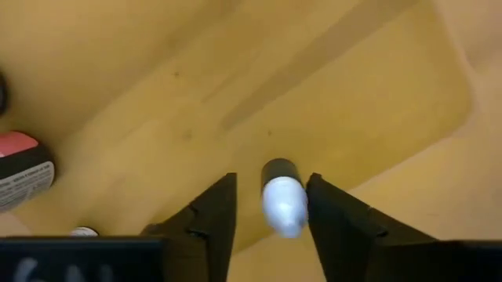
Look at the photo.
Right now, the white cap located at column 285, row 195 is 14 millimeters from the gripper tips.
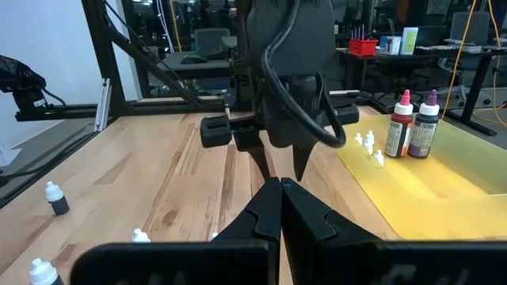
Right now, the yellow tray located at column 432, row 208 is 243 millimeters from the gripper tips.
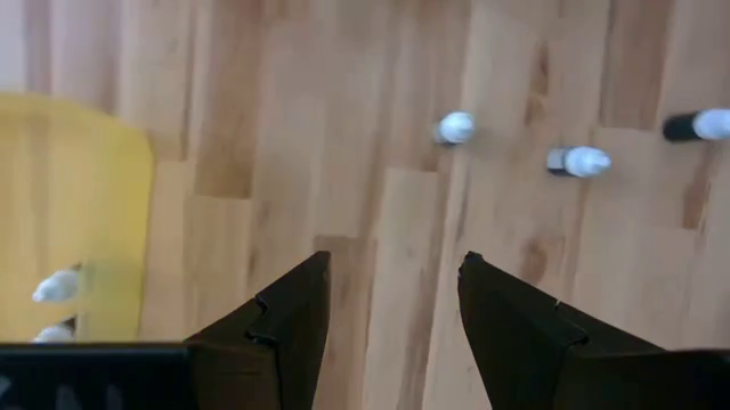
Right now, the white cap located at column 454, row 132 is 125 millimeters from the gripper tips.
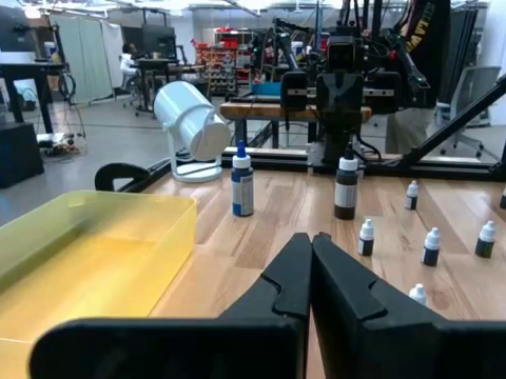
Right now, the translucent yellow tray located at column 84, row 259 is 419 millimeters from the gripper tips.
